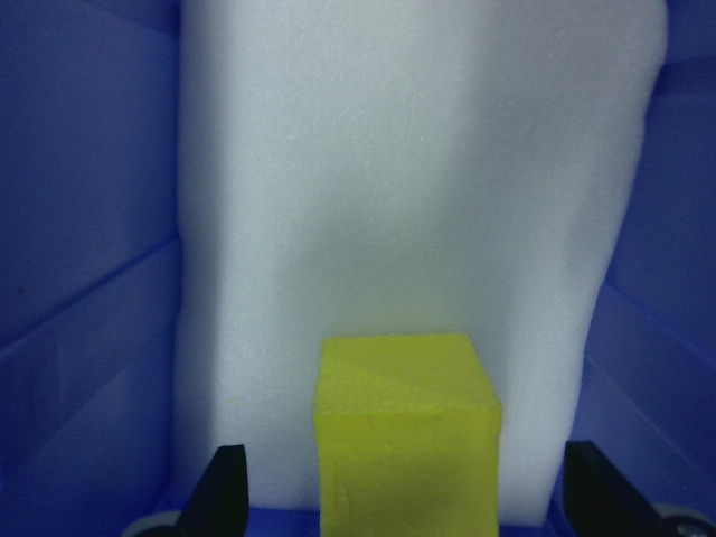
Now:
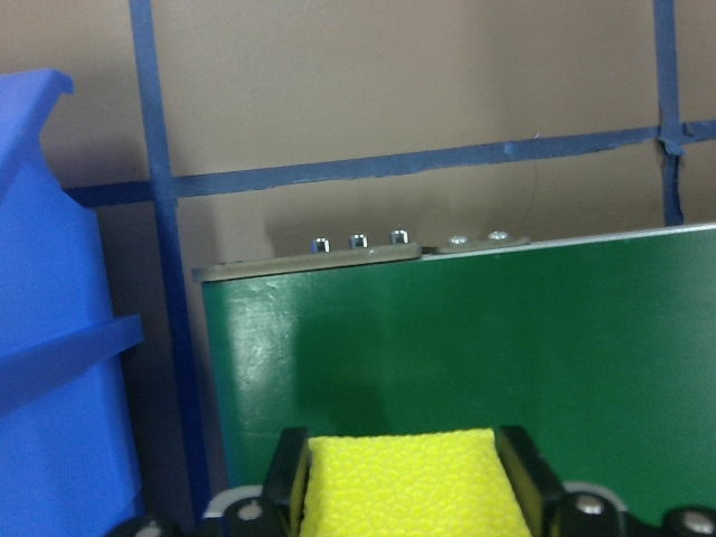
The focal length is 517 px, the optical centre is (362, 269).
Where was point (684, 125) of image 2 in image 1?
out of view
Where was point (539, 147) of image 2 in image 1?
out of view
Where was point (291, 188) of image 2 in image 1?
out of view
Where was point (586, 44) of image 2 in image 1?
out of view
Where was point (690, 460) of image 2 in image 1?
out of view
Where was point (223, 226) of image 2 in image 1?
out of view
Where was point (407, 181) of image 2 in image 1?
out of view
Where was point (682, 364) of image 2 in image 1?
out of view
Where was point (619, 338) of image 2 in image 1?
out of view
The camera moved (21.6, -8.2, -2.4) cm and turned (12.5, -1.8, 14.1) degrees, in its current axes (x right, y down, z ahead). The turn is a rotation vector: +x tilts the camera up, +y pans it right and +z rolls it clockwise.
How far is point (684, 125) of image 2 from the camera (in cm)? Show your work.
Match in image 1: out of view, so can't triangulate
Estimated depth ~ 24.5 cm
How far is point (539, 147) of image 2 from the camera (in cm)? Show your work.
Match in image 1: out of view, so can't triangulate
Estimated depth ~ 24.5 cm
